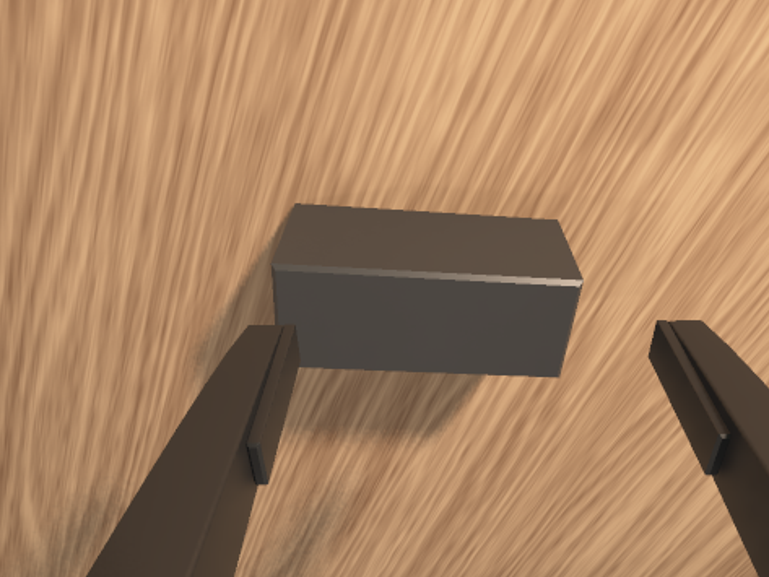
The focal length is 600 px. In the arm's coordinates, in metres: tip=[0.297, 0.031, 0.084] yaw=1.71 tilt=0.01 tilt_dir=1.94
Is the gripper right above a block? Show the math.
Block: at (426, 291)
Spot straight below the gripper: (455, 174)
Gap right in the image: about -0.010 m
Gap up in the image: about -0.018 m
Image right, in the arm's axes = (cos(yaw), sin(yaw)) = (cos(1.71), sin(1.71)) = (-0.139, 0.990)
Image up, in the arm's axes = (-sin(yaw), cos(yaw)) = (-0.990, -0.139)
Move = gap right * image right + gap up * image up = -0.010 * (-0.139, 0.990) + (-0.018) * (-0.990, -0.139) = (0.019, -0.007) m
New position = tip + move = (0.297, 0.031) + (0.019, -0.007) = (0.316, 0.024) m
Distance to move = sqrt(0.019^2 + (-0.007)^2) = 0.02025 m
Lined up (within 0.02 m)? 0.02025 >= 0.02, so no
